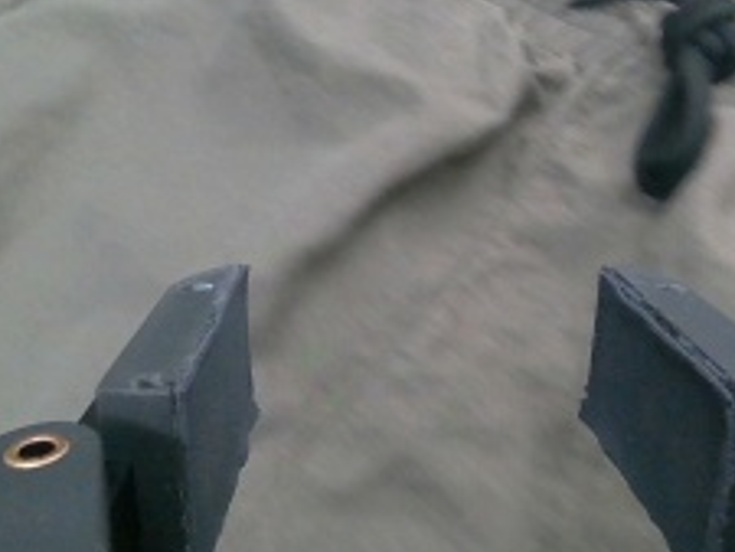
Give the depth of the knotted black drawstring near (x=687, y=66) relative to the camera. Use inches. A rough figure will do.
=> That's 8 inches.
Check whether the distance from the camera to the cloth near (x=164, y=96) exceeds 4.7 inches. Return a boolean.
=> true
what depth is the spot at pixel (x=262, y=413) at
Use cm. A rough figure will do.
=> Maybe 16 centimetres.
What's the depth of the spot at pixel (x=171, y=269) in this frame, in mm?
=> It's 198 millimetres away.
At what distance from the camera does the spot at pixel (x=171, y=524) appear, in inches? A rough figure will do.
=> 3 inches.
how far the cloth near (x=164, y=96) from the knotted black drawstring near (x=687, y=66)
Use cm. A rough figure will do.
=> roughly 16 centimetres
